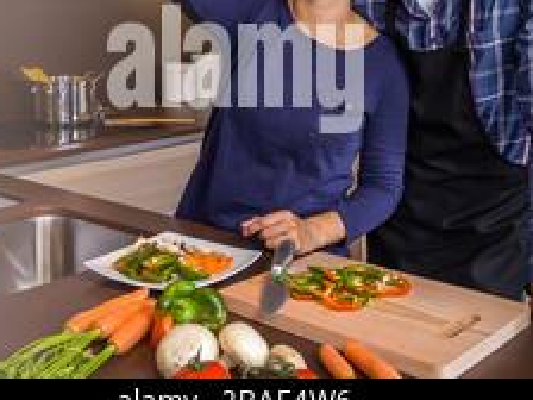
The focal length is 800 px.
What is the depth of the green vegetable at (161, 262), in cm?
99.7
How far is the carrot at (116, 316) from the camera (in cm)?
81.9
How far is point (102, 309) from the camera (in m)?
0.835
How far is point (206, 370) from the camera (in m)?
0.708
